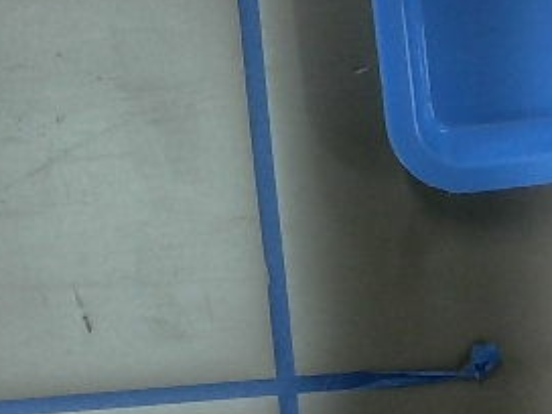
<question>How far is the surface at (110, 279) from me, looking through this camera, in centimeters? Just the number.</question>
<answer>48.3</answer>
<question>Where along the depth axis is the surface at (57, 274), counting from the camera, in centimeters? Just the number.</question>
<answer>48.0</answer>
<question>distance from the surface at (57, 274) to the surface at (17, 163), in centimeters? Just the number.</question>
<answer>6.1</answer>
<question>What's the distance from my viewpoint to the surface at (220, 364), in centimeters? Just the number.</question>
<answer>49.9</answer>
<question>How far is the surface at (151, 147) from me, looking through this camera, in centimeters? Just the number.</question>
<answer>47.0</answer>
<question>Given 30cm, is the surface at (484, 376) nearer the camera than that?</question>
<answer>No</answer>
